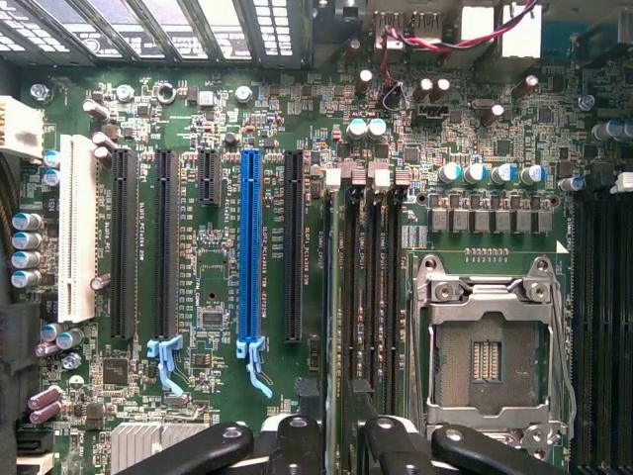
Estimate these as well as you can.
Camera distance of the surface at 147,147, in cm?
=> 19.4 cm
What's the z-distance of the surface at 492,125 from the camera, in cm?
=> 19.6 cm
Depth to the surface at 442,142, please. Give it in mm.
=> 195 mm
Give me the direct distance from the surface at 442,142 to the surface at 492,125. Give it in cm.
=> 2.7 cm
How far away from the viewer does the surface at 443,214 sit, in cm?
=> 18.9 cm
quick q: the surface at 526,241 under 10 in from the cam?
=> Yes
